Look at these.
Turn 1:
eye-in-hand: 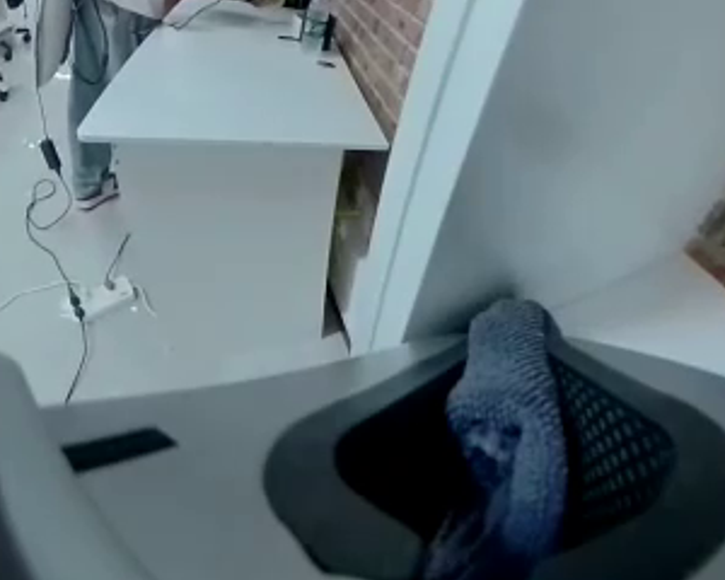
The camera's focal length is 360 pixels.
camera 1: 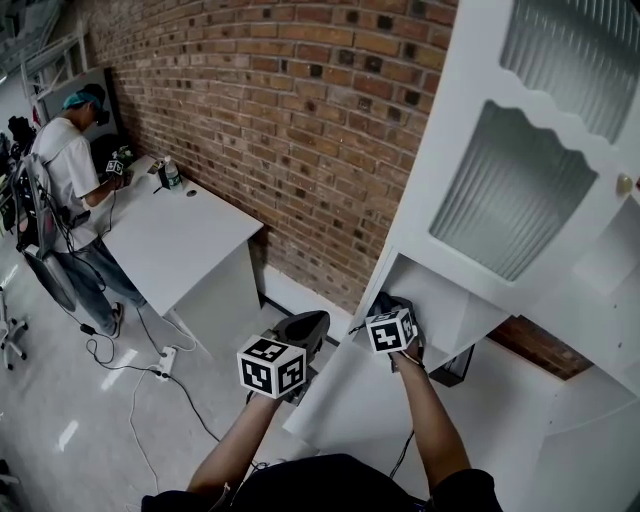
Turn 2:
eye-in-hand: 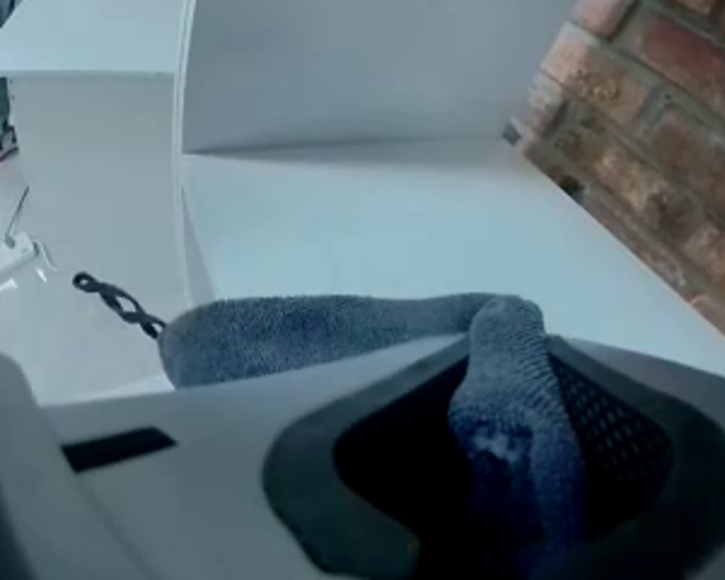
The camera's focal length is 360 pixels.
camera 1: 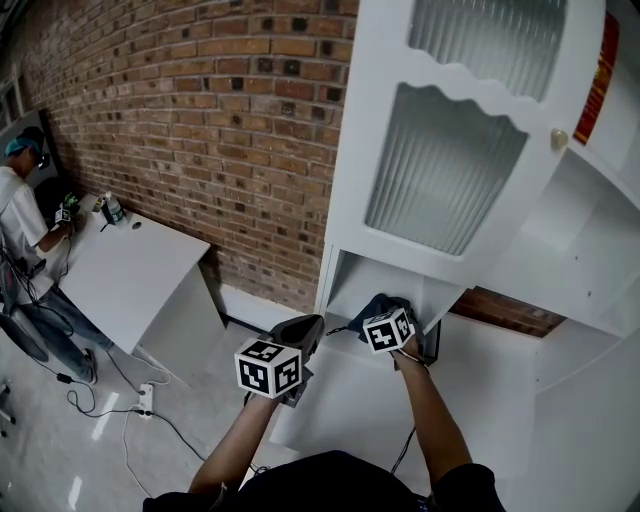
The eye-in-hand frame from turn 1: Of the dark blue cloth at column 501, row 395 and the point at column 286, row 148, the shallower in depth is the dark blue cloth at column 501, row 395.
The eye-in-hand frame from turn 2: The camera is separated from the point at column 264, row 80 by 0.147 m.
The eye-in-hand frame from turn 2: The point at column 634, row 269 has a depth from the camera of 0.200 m.
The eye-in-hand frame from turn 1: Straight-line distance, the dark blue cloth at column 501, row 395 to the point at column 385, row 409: 0.026 m.
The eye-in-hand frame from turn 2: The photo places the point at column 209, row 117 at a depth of 0.151 m.
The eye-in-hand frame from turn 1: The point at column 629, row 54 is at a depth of 0.054 m.
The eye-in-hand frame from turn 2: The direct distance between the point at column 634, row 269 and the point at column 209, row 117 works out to 0.256 m.
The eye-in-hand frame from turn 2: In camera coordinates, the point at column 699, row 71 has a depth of 0.157 m.
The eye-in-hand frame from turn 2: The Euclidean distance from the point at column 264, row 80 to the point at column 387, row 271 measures 0.096 m.
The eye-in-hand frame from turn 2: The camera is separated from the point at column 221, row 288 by 0.140 m.
